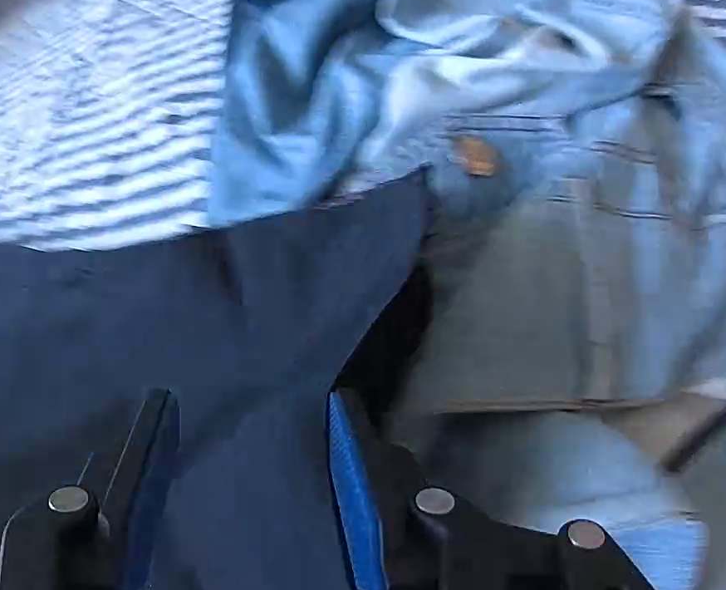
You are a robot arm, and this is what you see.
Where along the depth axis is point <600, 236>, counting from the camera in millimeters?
185
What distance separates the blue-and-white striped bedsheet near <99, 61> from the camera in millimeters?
414
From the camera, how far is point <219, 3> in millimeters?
393
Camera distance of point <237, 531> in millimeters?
192
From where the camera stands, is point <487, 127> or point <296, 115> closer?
point <487, 127>
